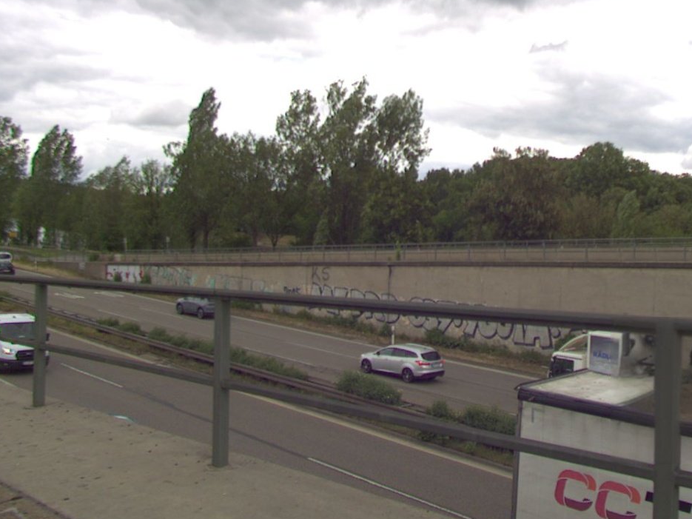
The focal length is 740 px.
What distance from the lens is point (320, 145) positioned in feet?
228

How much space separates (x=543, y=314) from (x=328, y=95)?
40430 millimetres

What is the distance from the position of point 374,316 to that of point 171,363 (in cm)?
1499

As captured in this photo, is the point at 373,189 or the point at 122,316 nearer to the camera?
the point at 122,316

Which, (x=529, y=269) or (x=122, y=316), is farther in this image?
(x=122, y=316)

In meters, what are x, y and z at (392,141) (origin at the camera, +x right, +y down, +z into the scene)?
(4.61, -11.35, 72.38)

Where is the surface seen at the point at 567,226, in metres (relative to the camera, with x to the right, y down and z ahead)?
(15.87, -2.26, 51.66)

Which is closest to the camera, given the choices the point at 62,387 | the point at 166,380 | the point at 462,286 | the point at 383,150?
the point at 62,387

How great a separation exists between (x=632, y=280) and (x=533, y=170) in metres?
16.7

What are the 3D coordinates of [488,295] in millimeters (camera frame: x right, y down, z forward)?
(7959, 1934, 40618)

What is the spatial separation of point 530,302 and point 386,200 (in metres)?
22.7

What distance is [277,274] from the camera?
54.8 meters

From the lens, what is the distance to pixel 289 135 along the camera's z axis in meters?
74.0

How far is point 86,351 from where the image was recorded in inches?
1575

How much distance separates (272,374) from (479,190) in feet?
87.6

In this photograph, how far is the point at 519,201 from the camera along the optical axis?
4900 cm

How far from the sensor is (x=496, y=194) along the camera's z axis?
166ft

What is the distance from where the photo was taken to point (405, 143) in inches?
2791

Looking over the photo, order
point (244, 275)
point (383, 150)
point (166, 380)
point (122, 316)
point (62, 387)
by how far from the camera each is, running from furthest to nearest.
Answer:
point (383, 150)
point (244, 275)
point (122, 316)
point (166, 380)
point (62, 387)

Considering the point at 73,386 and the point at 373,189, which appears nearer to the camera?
the point at 73,386

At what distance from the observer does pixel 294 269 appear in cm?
5311

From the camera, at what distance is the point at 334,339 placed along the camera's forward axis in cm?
4626

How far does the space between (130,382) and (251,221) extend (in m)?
36.5
